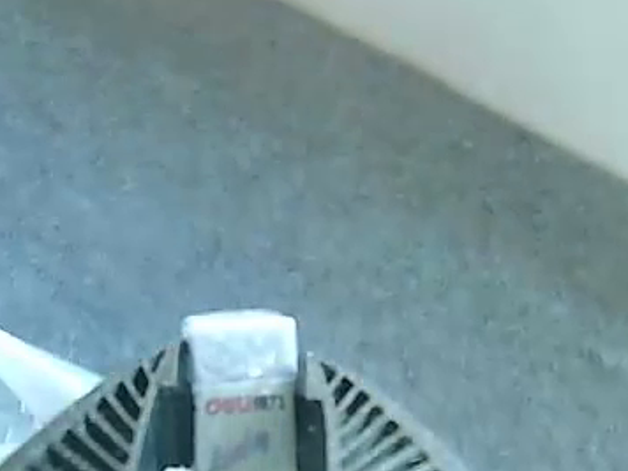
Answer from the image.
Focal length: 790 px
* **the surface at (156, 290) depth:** 45cm
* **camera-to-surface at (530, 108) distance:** 53cm
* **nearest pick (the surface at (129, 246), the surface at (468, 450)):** The surface at (468, 450)
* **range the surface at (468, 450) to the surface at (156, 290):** 19cm
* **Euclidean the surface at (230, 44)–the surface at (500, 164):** 22cm
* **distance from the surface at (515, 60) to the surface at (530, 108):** 4cm
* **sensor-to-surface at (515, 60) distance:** 51cm
